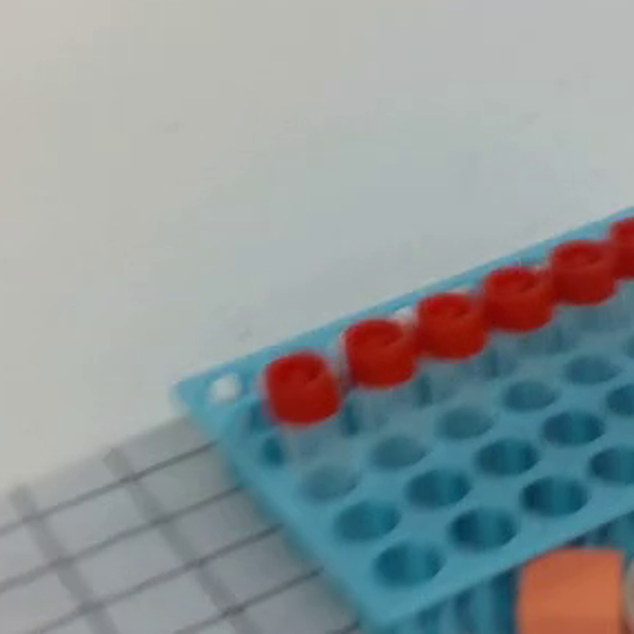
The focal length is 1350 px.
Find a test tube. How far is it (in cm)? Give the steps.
Pixel: (448, 315)
Opposite edges: (448, 292), (458, 389)
Size in the image = sqrt((458 - 448)**2 + (389 - 292)**2) = 98 px
Real size ~ 3.8 cm
Depth = focal length * real size / size in the image = 1350 * 3.8 / 98 = 52.3 cm
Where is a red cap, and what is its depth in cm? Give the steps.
Pixel: (302, 386)
Opposite edges: (266, 395), (336, 381)
Size in the image = sqrt((336 - 266)**2 + (395 - 381)**2) = 71 px
Real size ~ 2.6 cm
Depth = focal length * real size / size in the image = 1350 * 2.6 / 71 = 49.4 cm
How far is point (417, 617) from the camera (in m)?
0.472
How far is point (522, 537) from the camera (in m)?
0.480
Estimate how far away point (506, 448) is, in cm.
52.4
